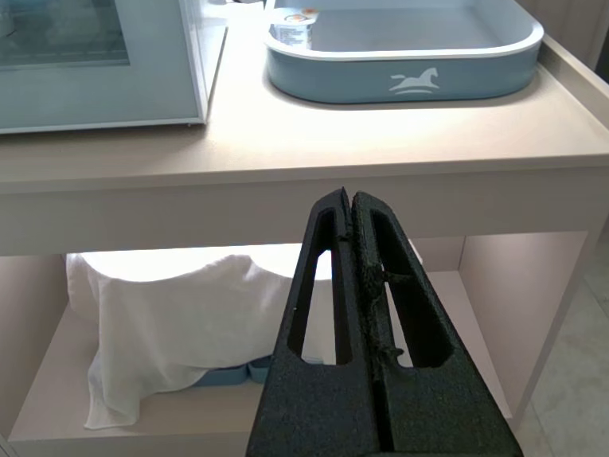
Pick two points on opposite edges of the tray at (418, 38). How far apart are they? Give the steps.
Real size ≈ 32.0 cm
Opposite edges: (267, 43), (543, 34)
Apparent size = √((543 - 267)² + (43 - 34)²) = 276 px
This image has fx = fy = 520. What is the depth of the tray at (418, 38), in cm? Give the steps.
Distance from the camera = focal length × real size / apparent size = 520 × 32.0 / 276 = 60.3 cm
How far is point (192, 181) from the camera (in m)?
0.504
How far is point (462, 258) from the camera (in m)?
1.042
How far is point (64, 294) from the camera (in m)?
1.016
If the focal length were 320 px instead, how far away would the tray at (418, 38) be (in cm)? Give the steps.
Distance from the camera = focal length × real size / apparent size = 320 × 32.0 / 276 = 37.1 cm
